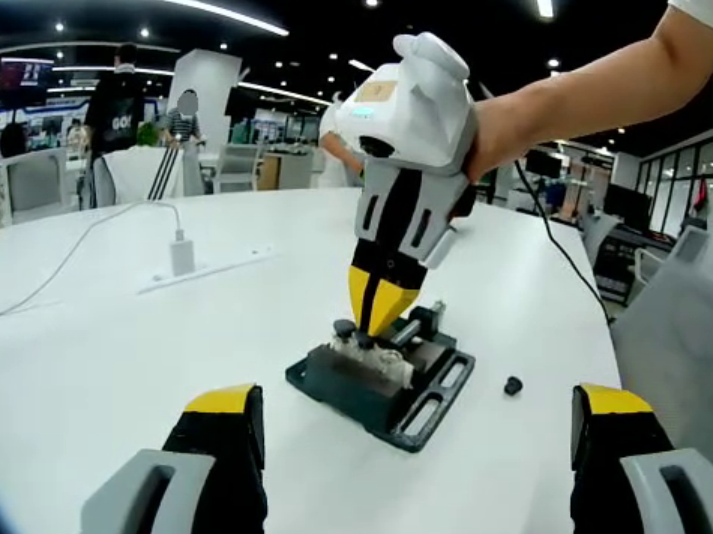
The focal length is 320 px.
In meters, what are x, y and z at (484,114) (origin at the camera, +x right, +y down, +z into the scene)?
(0.085, -0.106, 0.189)

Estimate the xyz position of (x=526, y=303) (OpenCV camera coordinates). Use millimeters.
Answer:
(288, 66, 487)

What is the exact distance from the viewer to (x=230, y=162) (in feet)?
10.108

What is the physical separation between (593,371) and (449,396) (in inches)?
8.39

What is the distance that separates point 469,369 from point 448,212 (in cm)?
18.6

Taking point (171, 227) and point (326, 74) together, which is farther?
point (326, 74)

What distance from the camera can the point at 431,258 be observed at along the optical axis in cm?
20.2

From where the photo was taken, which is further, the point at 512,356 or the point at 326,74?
the point at 326,74

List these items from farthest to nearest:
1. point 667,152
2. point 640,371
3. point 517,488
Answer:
point 667,152, point 640,371, point 517,488

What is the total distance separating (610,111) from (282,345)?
0.375 meters

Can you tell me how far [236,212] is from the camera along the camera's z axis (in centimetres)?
85.5

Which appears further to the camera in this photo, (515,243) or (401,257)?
(515,243)

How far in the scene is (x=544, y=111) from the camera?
0.598 feet

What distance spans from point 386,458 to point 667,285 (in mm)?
461

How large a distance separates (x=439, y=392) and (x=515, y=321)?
8.95 inches

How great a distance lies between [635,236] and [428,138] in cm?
306.5

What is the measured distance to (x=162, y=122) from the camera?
3.435m

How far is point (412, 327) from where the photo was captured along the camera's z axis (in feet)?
1.022

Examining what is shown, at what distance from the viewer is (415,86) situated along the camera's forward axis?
0.480 feet

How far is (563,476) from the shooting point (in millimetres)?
167

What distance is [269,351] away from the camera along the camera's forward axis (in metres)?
0.309

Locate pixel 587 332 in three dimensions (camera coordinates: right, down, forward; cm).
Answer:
(35.7, 10.9, 39.4)

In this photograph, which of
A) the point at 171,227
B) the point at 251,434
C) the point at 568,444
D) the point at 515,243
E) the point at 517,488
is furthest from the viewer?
the point at 515,243
